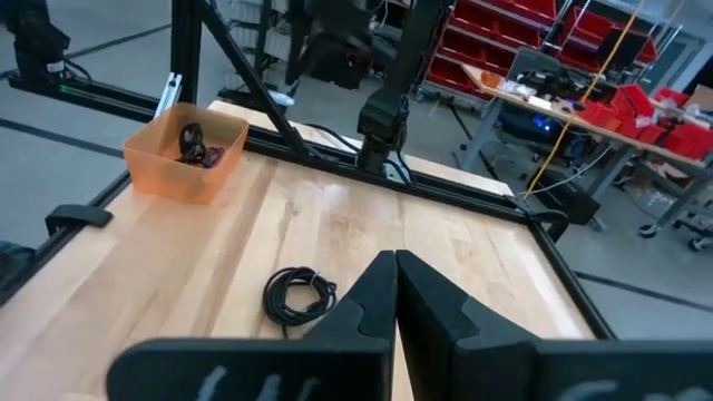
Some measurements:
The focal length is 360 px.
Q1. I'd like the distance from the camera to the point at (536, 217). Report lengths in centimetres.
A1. 74.8 centimetres

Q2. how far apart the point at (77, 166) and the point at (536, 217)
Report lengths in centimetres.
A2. 196.4 centimetres

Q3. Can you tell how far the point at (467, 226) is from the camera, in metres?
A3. 0.683 metres

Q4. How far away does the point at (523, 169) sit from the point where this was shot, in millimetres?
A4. 3424 millimetres

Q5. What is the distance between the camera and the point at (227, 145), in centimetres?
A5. 62.6 centimetres

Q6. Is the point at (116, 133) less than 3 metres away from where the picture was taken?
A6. Yes

